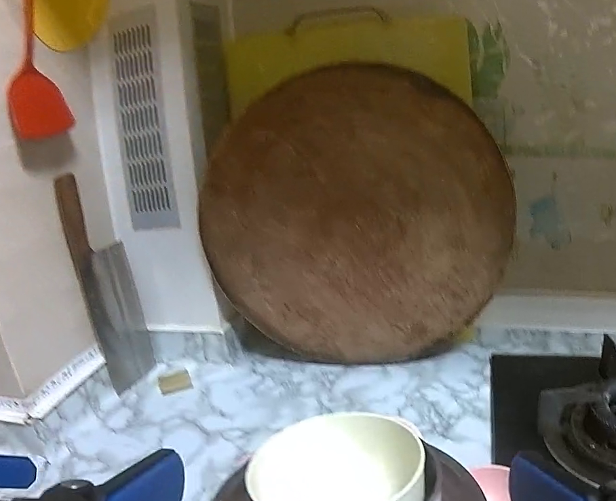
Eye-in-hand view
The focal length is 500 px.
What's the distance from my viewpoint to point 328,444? 0.324 meters
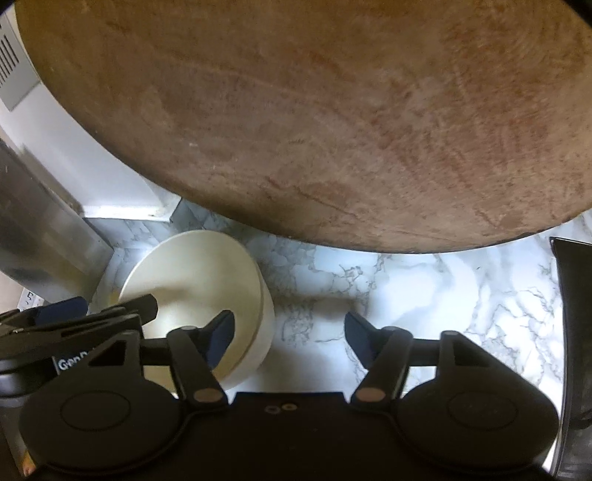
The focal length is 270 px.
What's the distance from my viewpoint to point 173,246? 0.181 meters
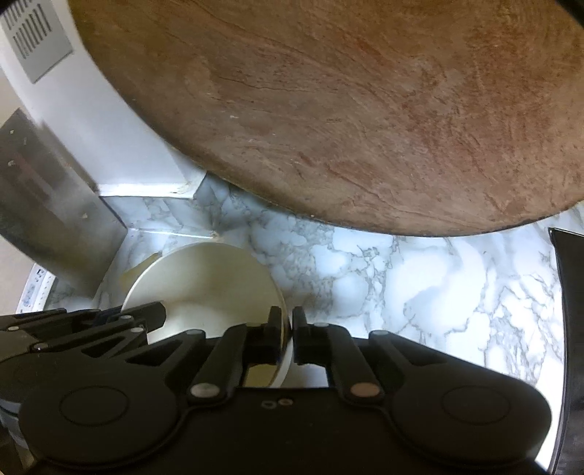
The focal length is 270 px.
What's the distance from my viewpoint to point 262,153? 0.150 meters
